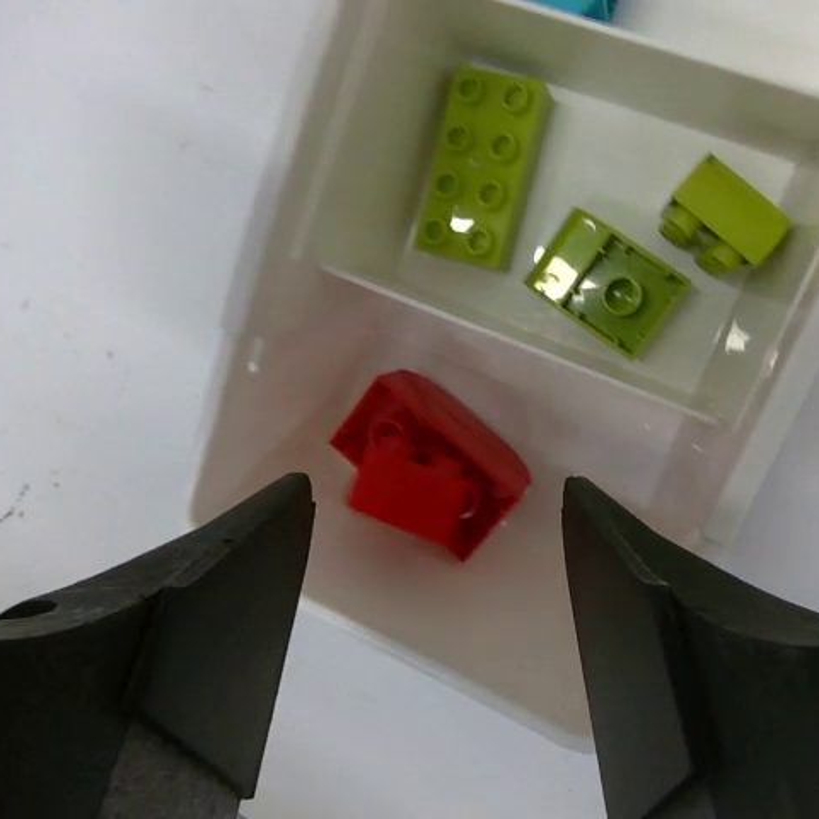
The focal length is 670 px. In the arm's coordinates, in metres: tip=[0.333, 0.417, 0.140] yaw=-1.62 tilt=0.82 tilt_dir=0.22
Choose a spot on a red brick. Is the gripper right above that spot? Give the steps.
Red brick: pixel (429, 464)
Where the gripper would land: (526, 430)
Offset right in the picture ≈ -0.023 m
Offset up in the picture ≈ -0.006 m
Picture right, in the arm's axes = (cos(yaw), sin(yaw)) = (cos(-1.62), sin(-1.62)) = (-0.049, -0.999)
Picture up, in the arm's axes = (-sin(yaw), cos(yaw)) = (0.999, -0.049)
Move = offset right × picture right + offset up × picture up = -0.023 × (-0.049, -0.999) + (-0.006) × (0.999, -0.049) = (-0.005, 0.023) m
Target = tip + move = (0.333, 0.417) + (-0.005, 0.023) = (0.328, 0.440) m
Distance to move = √((-0.005)² + 0.023²) = 0.024 m
Lined up (within 0.02 m)? 0.024 ≥ 0.02, so no
